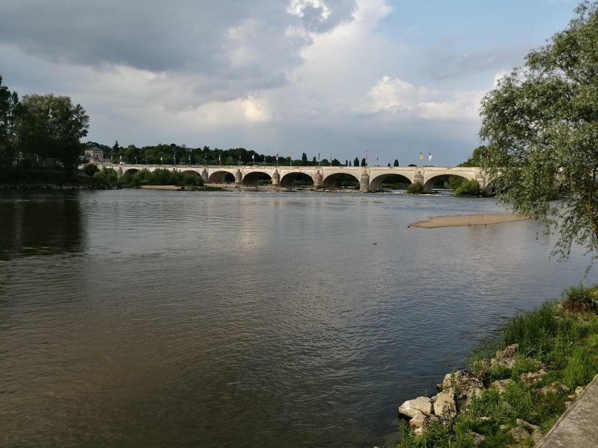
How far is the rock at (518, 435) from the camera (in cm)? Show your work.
Endpoints: (508, 434), (529, 434)
Real span ~ 33.9 cm
Apparent span = 529 - 508 = 21 px
Focal length ~ 450 px
Distance = focal length * real span / apparent span = 450 * 33.9 / 21 = 726.4 cm
